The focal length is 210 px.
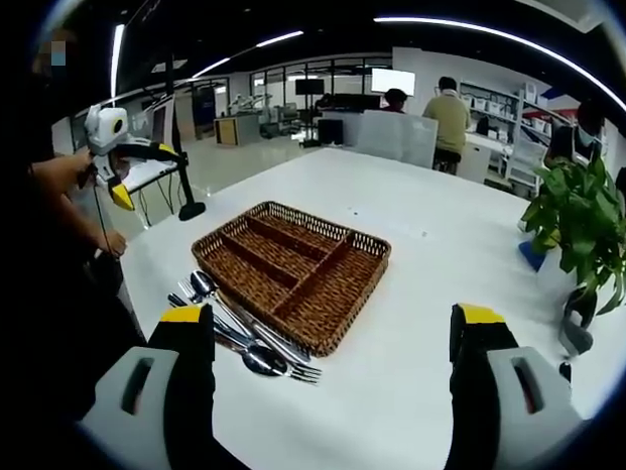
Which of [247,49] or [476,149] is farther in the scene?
[247,49]

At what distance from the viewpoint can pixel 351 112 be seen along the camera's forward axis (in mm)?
3526

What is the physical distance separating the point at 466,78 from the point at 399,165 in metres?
4.25

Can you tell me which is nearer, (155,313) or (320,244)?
(155,313)

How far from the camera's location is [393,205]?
0.66m

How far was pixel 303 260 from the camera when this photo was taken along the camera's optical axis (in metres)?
0.45

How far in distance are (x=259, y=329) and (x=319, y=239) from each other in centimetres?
25.1

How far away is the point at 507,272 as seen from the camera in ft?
1.20

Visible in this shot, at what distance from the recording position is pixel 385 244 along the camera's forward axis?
0.41m

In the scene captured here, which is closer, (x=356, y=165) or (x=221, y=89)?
(x=356, y=165)

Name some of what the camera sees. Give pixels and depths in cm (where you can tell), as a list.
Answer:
- potted green plant [579,219]
- brown wicker cutlery tray [327,284]: 39.4 cm
- white table [437,264]: 42.4 cm

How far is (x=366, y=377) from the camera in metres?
0.25

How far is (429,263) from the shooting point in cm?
42.9

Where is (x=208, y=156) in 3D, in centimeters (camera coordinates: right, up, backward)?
(-231.1, 164.3, -403.0)

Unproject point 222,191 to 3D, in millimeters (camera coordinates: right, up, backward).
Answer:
(-357, 165, -772)

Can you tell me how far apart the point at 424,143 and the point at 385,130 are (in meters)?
0.24

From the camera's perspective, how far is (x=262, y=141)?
187.90 inches

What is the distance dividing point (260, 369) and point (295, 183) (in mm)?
683
